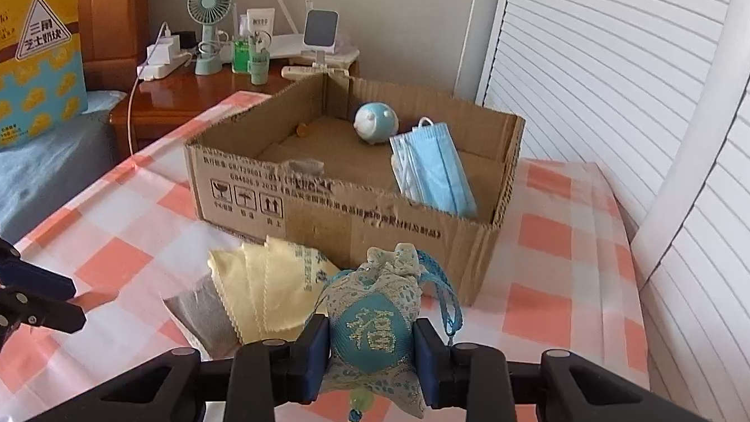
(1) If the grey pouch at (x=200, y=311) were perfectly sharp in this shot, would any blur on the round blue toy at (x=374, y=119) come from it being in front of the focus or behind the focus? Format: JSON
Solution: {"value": "behind the focus"}
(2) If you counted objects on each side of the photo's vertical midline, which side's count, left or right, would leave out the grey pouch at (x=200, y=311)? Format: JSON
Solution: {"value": "right"}
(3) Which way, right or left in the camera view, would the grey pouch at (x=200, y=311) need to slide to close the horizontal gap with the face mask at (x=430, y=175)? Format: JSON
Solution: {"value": "right"}
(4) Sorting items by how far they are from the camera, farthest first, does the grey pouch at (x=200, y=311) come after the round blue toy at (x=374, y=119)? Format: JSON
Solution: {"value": "yes"}
